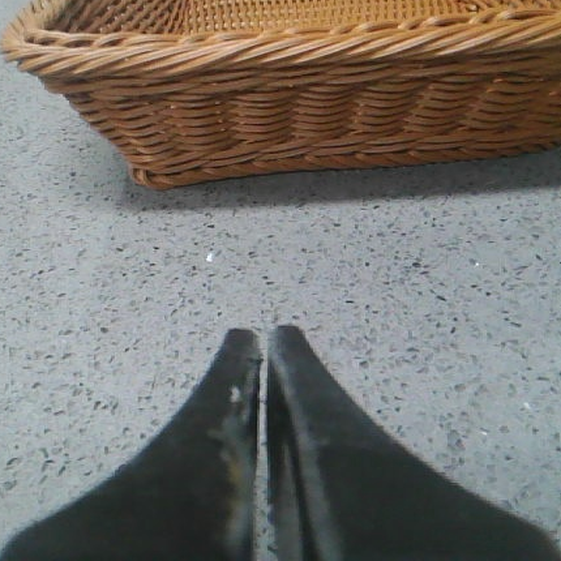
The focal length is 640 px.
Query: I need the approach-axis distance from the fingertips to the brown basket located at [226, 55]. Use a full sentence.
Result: Ignoring sideways offset, the brown basket located at [226, 55] is ahead of the fingertips along the tool axis by 105 mm.
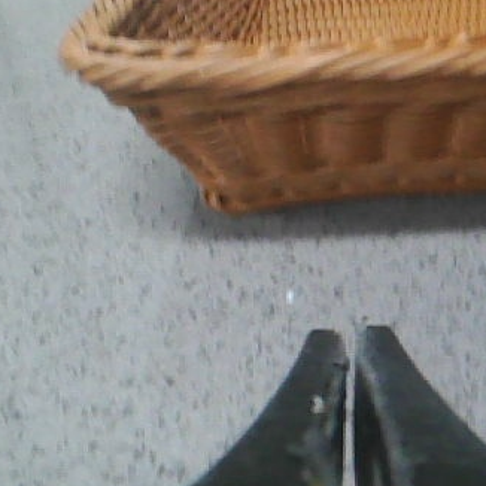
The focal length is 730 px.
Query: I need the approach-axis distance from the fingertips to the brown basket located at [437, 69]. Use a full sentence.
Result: Ignoring sideways offset, the brown basket located at [437, 69] is ahead of the fingertips along the tool axis by 106 mm.
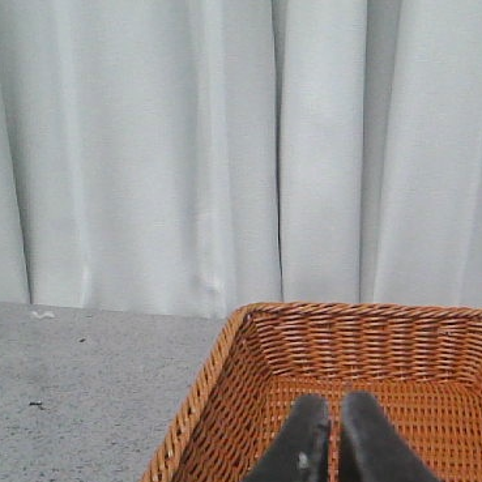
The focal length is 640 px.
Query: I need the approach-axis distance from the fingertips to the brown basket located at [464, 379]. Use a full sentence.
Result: Ignoring sideways offset, the brown basket located at [464, 379] is ahead of the fingertips along the tool axis by 382 mm.
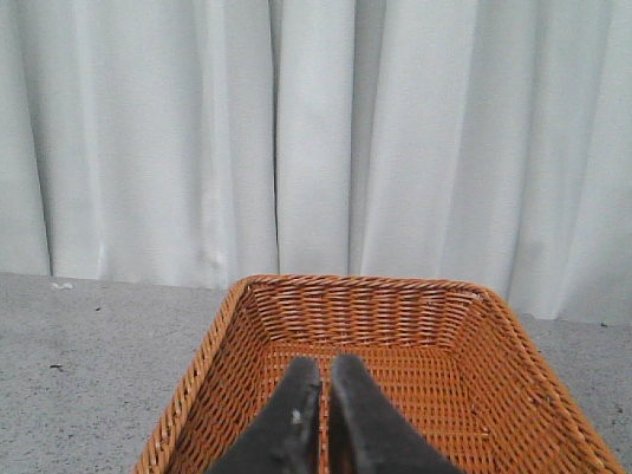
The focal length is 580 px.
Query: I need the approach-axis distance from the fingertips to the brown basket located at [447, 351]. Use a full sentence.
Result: Ignoring sideways offset, the brown basket located at [447, 351] is ahead of the fingertips along the tool axis by 373 mm.
